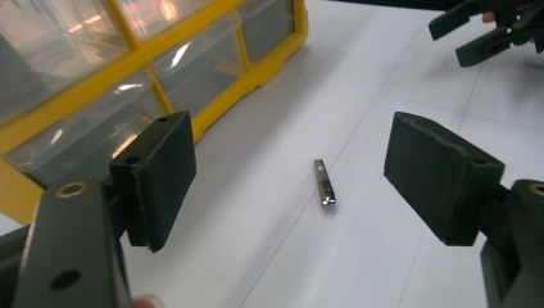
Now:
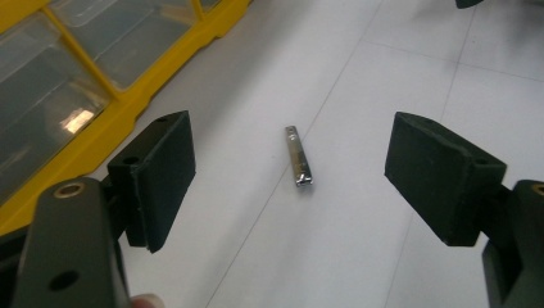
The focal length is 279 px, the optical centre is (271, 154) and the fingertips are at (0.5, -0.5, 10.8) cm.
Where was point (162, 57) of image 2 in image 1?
[215, 100]
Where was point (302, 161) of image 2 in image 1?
[328, 187]
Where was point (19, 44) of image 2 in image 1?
[124, 89]
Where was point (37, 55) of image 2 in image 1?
[134, 98]
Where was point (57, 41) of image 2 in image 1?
[150, 87]
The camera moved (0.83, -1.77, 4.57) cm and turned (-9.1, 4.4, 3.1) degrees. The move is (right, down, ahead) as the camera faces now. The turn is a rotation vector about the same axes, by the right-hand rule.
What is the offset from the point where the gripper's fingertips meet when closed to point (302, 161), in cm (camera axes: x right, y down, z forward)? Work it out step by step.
In image 1: (328, 187)
Lens distortion: small
With the camera's turn undone = (328, 187) rotated by (9.1, -4.4, -3.1) degrees = (306, 140)
Parallax in y = 140 - 161 = -21 px
Pixels from centre = 140 - 154 = -14 px
Depth = (focal length * move down - pixels from centre * move ahead) / parallax = (279 * (-1.77) - (-14) * 4.57) / (-21) = (-493.83 - (-63.98)) / (-21) = -429.85 / (-21) = 20.5 cm
Right of the camera = (x - centre x) * depth / focal length = (302 - 271) * 20.5 / 279 = 2.3 cm
Down from the camera = (y - centre y) * depth / focal length = (161 - 154) * 20.5 / 279 = 0.5 cm
From the fingertips = (right, down, depth) - fingertips = (2.3, 0.5, 20.5) - (0.5, -0.5, 10.8) = (1.8, 1.0, 9.7) cm
Between the fingers? no
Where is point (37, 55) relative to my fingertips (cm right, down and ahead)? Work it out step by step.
In image 1: (134, 98)
Lens distortion: small
With the camera's turn undone = (134, 98) rotated by (9.1, -4.4, -3.1) degrees = (95, 55)
Parallax in x = 95 - 37 = 58 px
Pixels from centre = 95 - 271 = -176 px
Depth = (focal length * move right - pixels from centre * move ahead) / parallax = (279 * 0.83 - (-176) * 4.57) / 58 = (231.57 - (-804.32)) / 58 = 1035.89 / 58 = 17.9 cm
Right of the camera: about -15.2 cm
Down from the camera: about -6.4 cm
From the fingertips = (right, down, depth) - fingertips = (-15.2, -6.4, 17.9) - (0.5, -0.5, 10.8) = (-15.7, -5.9, 7.1) cm
Between the fingers? no
